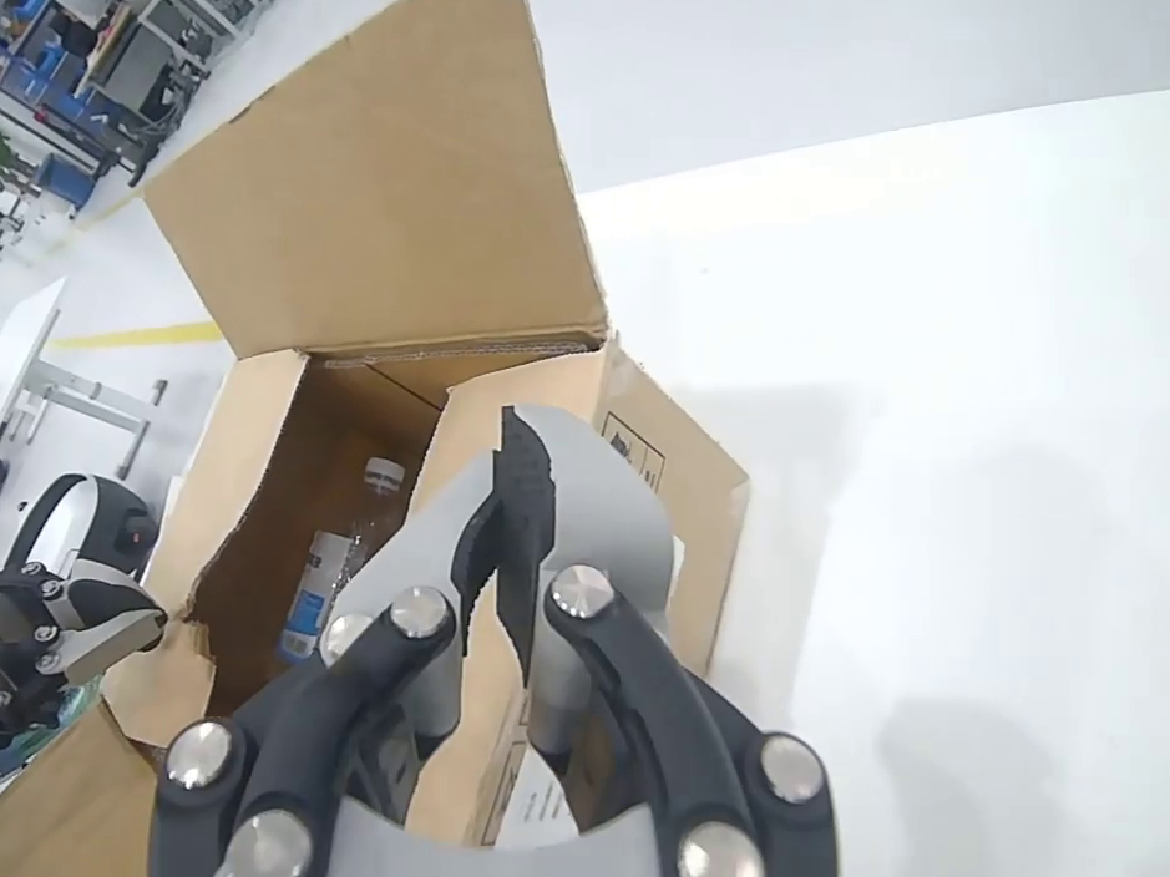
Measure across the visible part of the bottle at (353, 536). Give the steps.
Actual size ≈ 15.5 cm
Edges: (279, 645), (401, 466)
Apparent size = √((401 − 279)² + (645 − 466)²) = 217 px
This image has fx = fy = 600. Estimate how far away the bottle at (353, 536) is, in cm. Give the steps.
Distance = focal length × actual size ÷ apparent size = 600 × 15.5 ÷ 217 = 42.9 cm
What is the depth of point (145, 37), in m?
4.227
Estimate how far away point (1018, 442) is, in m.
0.255
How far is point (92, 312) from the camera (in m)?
3.809
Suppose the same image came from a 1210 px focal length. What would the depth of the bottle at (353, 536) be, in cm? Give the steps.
Distance = focal length × actual size ÷ apparent size = 1210 × 15.5 ÷ 217 = 86.4 cm
